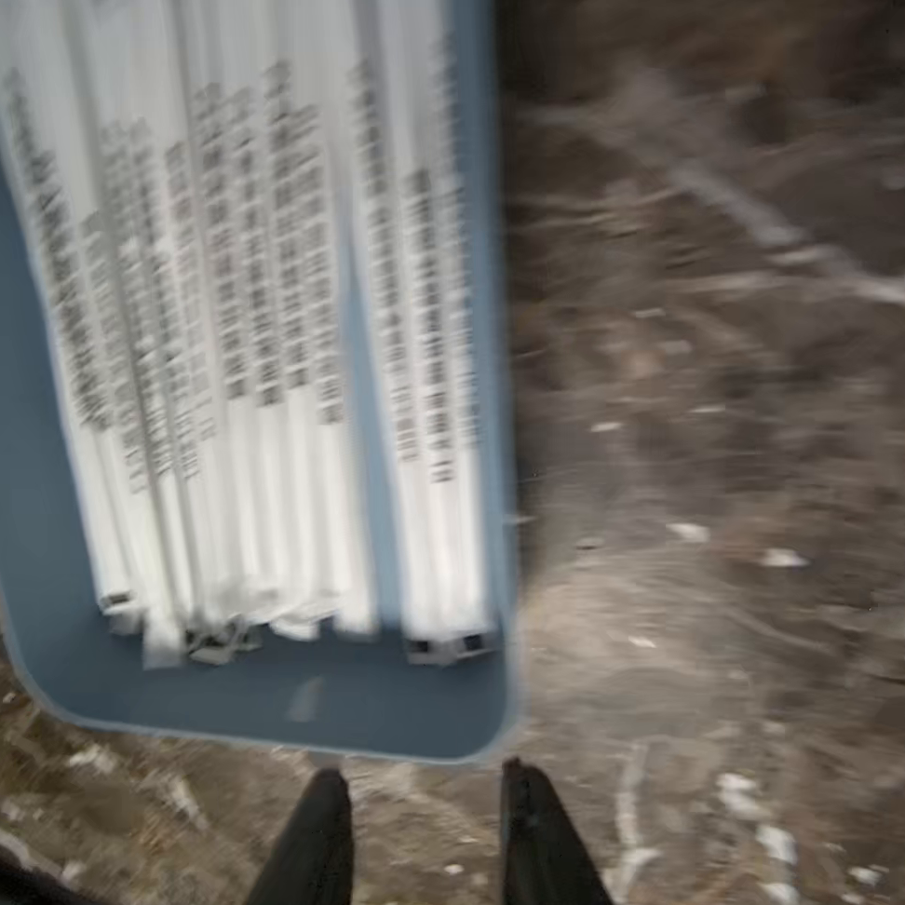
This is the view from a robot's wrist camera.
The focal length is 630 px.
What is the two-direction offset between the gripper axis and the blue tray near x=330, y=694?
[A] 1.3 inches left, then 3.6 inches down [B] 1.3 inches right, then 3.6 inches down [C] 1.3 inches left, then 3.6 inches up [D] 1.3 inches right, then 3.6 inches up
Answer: [A]
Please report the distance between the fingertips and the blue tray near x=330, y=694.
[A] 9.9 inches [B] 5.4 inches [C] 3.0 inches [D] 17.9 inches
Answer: [B]
